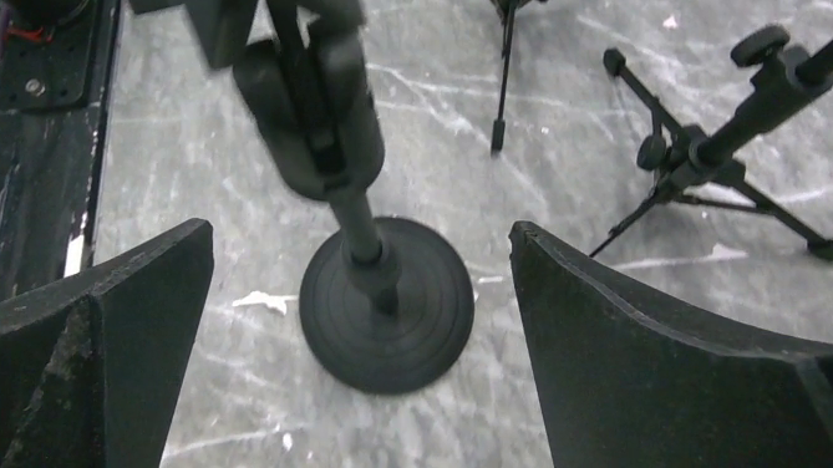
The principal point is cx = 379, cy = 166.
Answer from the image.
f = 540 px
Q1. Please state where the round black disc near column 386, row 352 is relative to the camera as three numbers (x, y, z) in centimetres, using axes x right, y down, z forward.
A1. (0.4, 11.1, 32.3)

